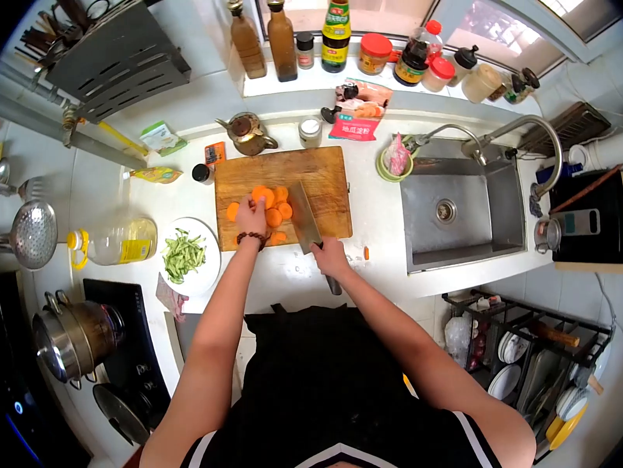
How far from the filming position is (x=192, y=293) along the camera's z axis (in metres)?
0.694

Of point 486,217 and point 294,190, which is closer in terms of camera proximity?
point 294,190

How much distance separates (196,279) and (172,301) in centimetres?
13.1

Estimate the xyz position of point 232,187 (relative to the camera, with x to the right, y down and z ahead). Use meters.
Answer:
(-0.235, -0.136, 0.674)

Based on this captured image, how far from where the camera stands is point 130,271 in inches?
27.64

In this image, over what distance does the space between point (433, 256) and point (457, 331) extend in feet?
1.984

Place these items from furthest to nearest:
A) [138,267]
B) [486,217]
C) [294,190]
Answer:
[486,217] > [138,267] > [294,190]

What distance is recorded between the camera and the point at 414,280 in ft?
2.271

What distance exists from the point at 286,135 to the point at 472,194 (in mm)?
847

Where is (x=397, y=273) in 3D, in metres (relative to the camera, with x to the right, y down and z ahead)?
(0.260, 0.120, 0.685)

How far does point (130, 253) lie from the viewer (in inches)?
21.56

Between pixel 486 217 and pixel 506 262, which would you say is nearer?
pixel 506 262

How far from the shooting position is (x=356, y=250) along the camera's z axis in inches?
27.08

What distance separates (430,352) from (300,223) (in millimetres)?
440

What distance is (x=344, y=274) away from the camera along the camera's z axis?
1.653 ft

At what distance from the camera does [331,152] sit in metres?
0.676

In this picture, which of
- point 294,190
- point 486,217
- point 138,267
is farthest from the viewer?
point 486,217

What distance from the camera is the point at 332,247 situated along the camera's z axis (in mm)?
558

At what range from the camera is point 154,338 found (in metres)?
0.699

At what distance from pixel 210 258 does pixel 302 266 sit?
0.924 feet

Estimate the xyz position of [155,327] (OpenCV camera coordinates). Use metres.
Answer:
(-0.576, 0.345, 0.695)

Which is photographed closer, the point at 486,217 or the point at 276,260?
the point at 276,260

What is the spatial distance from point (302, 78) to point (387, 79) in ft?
0.776
